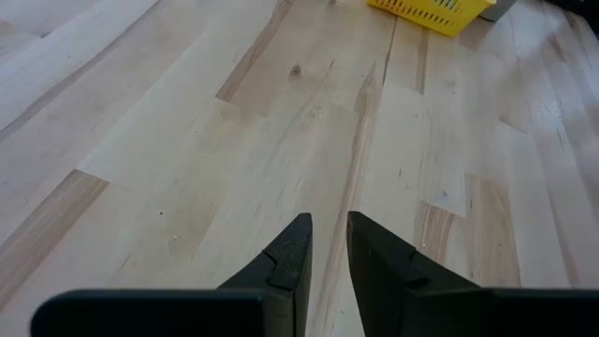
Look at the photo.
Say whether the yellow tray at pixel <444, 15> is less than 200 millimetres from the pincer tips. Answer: no
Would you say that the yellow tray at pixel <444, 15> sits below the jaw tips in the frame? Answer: no
